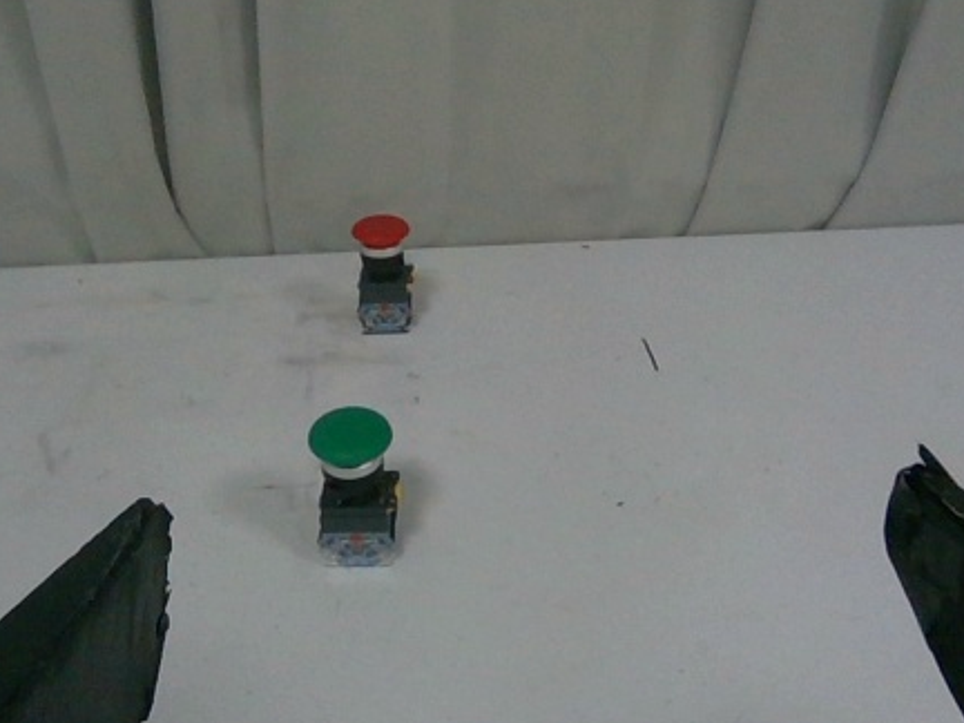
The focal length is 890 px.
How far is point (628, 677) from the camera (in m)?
0.376
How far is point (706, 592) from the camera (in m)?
0.414
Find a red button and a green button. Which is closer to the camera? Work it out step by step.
Red button: at (380, 230), depth ~ 58.0 cm
Green button: at (349, 436), depth ~ 40.3 cm
Depths: 40.3 < 58.0
Closer to the camera: green button
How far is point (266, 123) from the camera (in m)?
0.630
